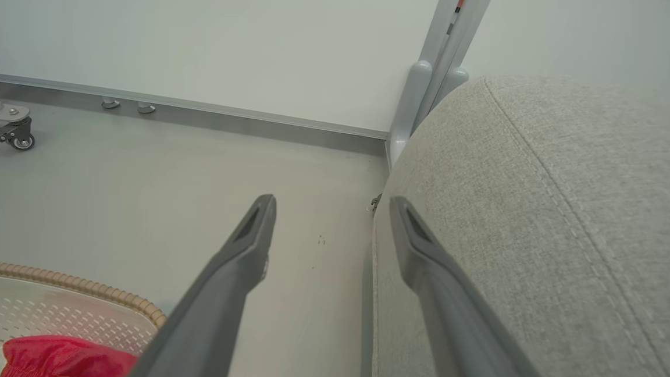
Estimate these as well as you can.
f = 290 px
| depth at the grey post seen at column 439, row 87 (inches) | 20.7 |
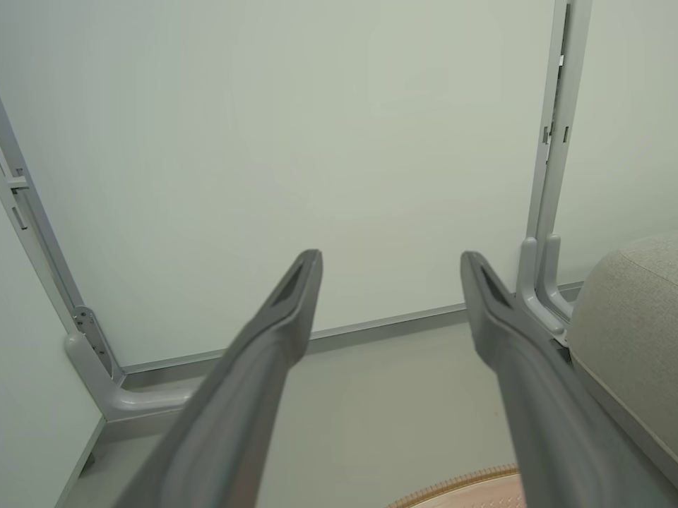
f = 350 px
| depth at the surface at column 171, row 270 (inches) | 27.0 |
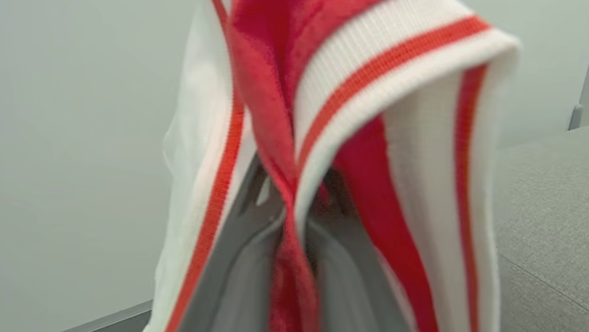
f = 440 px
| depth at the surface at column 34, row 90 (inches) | 20.8 |
